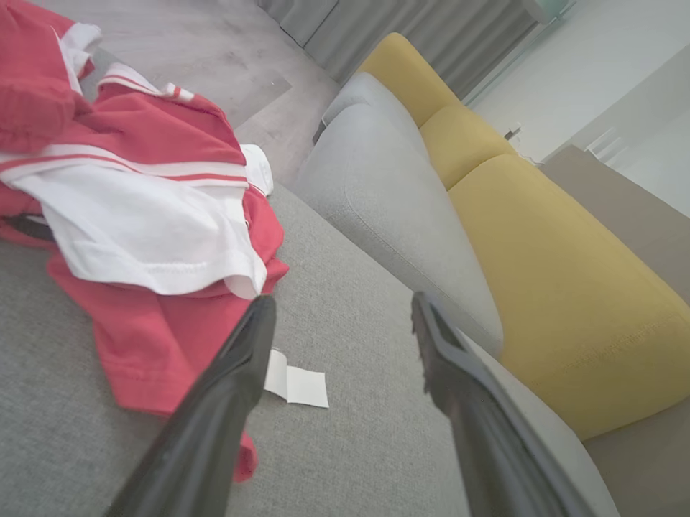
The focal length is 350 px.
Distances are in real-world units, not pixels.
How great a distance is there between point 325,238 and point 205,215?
0.22m

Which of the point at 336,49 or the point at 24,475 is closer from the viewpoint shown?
the point at 24,475

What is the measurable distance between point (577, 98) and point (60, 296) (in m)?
2.48

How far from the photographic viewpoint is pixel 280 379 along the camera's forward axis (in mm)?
218

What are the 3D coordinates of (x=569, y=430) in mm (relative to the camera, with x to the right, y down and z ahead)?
(431, 331, 651)

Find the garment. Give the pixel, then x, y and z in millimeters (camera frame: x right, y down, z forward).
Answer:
[118,194], at (-108, -30, 166)

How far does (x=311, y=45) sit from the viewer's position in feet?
11.06

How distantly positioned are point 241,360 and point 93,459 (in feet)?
0.39

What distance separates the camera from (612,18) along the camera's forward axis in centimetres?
224.7

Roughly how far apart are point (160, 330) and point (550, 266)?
1.02m

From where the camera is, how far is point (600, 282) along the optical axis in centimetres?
81.7

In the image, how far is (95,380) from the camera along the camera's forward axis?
0.508ft

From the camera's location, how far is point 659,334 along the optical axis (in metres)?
0.69

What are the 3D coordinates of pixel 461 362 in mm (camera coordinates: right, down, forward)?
(26, 23, 77)

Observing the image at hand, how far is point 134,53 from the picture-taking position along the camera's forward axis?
3.694 feet

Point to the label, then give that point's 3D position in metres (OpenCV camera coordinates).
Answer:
(296,383), at (-0.032, 0.083, 0.229)

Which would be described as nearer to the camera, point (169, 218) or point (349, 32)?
point (169, 218)

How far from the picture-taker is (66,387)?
0.14 m

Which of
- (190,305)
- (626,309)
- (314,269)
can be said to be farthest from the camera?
(626,309)
